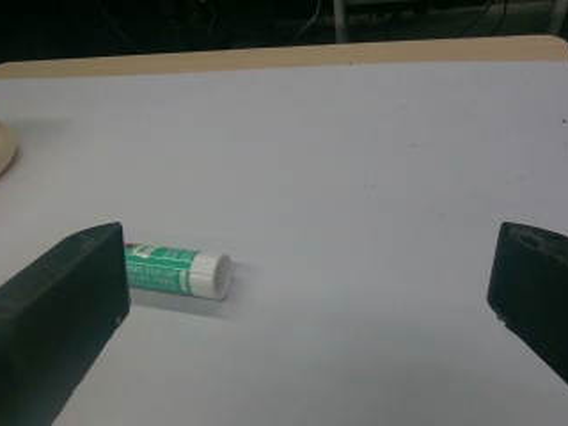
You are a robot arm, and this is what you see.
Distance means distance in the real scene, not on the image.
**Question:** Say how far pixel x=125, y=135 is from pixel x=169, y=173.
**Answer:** Just about 8.6 cm.

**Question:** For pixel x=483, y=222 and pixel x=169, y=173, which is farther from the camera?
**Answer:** It's pixel x=169, y=173.

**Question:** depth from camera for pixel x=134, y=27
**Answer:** Maybe 146.2 cm.

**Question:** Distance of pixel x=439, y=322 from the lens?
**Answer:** Roughly 18.9 cm from the viewpoint.

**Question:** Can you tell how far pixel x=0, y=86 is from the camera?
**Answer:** Close to 49.3 cm.

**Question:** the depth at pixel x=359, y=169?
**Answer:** It's roughly 27.2 cm from the lens.

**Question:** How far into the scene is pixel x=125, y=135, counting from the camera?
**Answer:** 35.4 cm from the camera.

